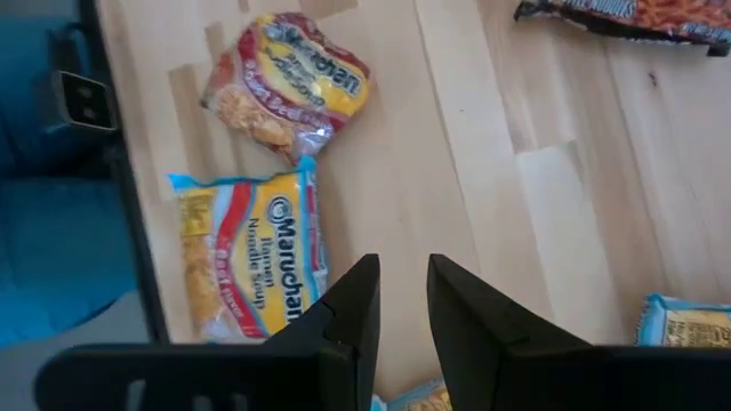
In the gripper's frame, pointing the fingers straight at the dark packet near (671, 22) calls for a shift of 17.7 centimetres to the right and 8.5 centimetres up.
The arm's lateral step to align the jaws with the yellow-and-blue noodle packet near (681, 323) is 17.5 centimetres to the right.
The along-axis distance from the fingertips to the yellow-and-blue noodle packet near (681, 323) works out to 8.6 centimetres.
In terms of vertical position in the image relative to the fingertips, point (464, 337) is further down.
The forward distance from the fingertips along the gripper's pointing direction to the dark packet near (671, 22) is 16.2 centimetres.
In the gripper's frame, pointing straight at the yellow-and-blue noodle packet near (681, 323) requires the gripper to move down.
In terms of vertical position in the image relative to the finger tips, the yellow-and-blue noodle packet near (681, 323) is further down.
